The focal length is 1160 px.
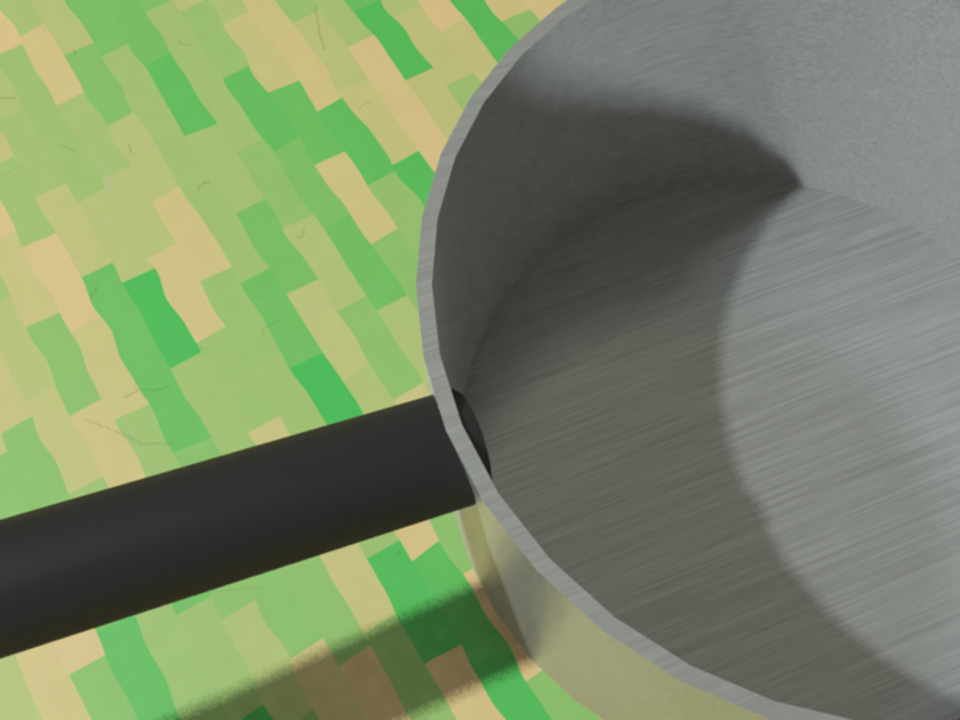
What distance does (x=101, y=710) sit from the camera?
27.8 cm

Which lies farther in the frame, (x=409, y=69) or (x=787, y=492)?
(x=409, y=69)

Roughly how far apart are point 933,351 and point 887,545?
0.056 meters

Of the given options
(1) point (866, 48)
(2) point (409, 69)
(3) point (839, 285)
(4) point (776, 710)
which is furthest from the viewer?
(2) point (409, 69)

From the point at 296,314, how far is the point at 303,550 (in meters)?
0.131

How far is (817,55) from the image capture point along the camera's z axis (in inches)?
11.18

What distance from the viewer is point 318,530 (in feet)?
0.649

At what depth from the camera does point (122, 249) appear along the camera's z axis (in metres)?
0.330

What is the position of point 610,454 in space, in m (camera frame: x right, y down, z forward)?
(0.034, 0.024, 0.299)

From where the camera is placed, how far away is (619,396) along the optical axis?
0.305 metres

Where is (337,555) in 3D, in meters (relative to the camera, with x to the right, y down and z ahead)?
(-0.036, 0.049, 0.293)

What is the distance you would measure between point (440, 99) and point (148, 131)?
0.088m

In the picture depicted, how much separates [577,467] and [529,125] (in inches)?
3.50

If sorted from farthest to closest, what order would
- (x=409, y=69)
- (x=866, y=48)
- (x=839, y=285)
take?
(x=409, y=69), (x=839, y=285), (x=866, y=48)

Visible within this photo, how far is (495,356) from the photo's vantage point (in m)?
0.310

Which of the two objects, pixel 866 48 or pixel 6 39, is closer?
pixel 866 48

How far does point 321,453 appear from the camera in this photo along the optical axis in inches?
7.85

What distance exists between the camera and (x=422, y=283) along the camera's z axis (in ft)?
0.712

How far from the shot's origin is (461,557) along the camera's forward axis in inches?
11.51

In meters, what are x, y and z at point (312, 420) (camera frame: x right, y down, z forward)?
(-0.044, 0.016, 0.308)

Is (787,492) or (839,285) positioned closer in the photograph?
(787,492)

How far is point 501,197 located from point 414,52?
0.342 feet
